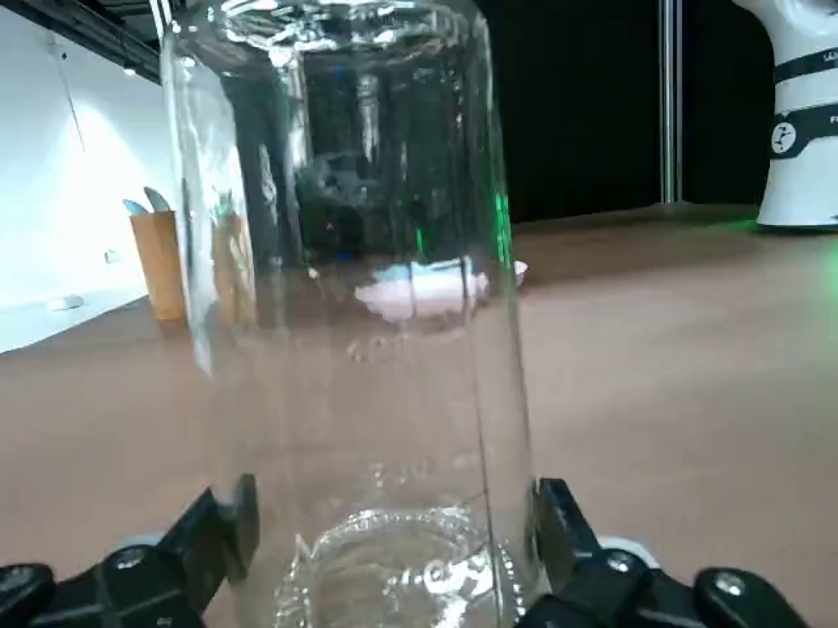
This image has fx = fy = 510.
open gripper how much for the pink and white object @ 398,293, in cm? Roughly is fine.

1

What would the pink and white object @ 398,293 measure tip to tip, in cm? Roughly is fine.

3

